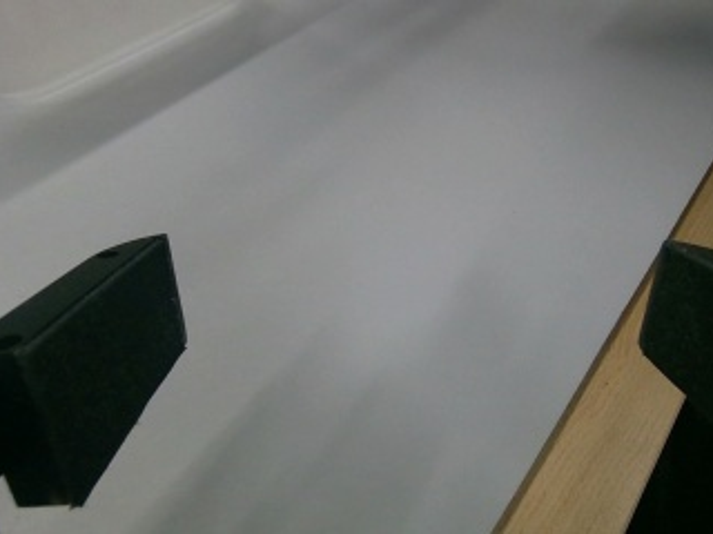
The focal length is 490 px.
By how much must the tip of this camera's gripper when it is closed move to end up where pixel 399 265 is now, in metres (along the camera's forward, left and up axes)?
(0.050, 0.001, 0.002)

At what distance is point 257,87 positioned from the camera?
206 millimetres

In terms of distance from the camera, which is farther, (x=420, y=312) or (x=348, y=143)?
(x=348, y=143)

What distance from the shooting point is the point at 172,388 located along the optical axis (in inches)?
5.26

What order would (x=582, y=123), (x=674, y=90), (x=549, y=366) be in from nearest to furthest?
(x=549, y=366) < (x=582, y=123) < (x=674, y=90)

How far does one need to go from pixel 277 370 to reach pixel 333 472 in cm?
3.2

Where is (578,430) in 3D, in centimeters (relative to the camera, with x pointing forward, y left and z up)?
(13.5, -6.3, -4.7)

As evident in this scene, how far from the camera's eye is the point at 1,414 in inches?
2.32

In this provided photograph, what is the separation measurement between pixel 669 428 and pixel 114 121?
21.8 centimetres

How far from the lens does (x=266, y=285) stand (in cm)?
15.4

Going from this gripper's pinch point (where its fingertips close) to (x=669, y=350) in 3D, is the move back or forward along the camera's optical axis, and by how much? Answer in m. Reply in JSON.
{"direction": "back", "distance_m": 0.026}

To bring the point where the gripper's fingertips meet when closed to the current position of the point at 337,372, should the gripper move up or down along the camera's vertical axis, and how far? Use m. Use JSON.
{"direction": "down", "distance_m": 0.028}

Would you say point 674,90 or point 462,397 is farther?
point 674,90

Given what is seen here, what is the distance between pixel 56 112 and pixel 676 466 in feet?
0.799

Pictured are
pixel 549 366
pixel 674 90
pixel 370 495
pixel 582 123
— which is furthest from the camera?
pixel 674 90

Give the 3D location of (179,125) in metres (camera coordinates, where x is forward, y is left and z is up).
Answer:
(0.190, 0.068, 0.055)

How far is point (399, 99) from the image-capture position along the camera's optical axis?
0.209m

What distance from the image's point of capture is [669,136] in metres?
0.211

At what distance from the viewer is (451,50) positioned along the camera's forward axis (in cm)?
23.2

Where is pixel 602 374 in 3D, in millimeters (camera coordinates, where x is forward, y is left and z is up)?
(145, -76, -33)

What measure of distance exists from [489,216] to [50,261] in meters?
0.146

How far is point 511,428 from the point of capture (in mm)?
133

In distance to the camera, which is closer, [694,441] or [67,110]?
[694,441]

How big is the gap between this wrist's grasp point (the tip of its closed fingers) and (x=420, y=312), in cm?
4.3

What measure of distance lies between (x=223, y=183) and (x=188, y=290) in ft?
0.147

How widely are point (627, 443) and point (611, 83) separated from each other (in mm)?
176

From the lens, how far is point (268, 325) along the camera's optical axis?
0.146m
